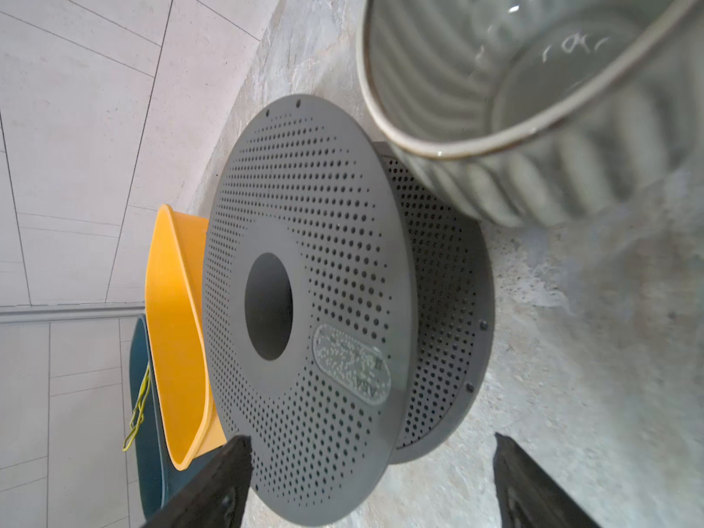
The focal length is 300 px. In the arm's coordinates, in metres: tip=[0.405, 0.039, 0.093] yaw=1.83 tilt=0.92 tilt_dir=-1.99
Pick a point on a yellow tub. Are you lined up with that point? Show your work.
Yellow tub: pixel (187, 405)
Going straight down, the gripper lands at: (384, 445)
Offset right in the image ≈ -0.341 m
Offset up in the image ≈ -0.069 m, ignoring height (the point only appears above the landing spot because of the viewpoint)
Image right, in the arm's axes = (cos(yaw), sin(yaw)) = (cos(1.83), sin(1.83)) = (-0.256, 0.967)
Image up, in the arm's axes = (-sin(yaw), cos(yaw)) = (-0.967, -0.256)
Move = offset right · image right + offset up · image up = -0.341 · (-0.256, 0.967) + (-0.069) · (-0.967, -0.256) = (0.154, -0.312) m
Target = tip + move = (0.405, 0.039) + (0.154, -0.312) = (0.559, -0.273) m
Length of the move = √(0.154² + (-0.312)²) = 0.348 m
Lined up (within 0.02 m)? 0.348 ≥ 0.02, so no
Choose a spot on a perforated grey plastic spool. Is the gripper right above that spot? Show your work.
Perforated grey plastic spool: pixel (304, 204)
Going straight down, the gripper lands at: (384, 445)
Offset right in the image ≈ -0.044 m
Offset up in the image ≈ 0.086 m
Image right, in the arm's axes = (cos(yaw), sin(yaw)) = (cos(1.83), sin(1.83)) = (-0.256, 0.967)
Image up, in the arm's axes = (-sin(yaw), cos(yaw)) = (-0.967, -0.256)
Move = offset right · image right + offset up · image up = -0.044 · (-0.256, 0.967) + 0.086 · (-0.967, -0.256) = (-0.072, -0.065) m
Target = tip + move = (0.405, 0.039) + (-0.072, -0.065) = (0.333, -0.026) m
Length of the move = √((-0.072)² + (-0.065)²) = 0.097 m
Lined up (within 0.02 m)? 0.097 ≥ 0.02, so no
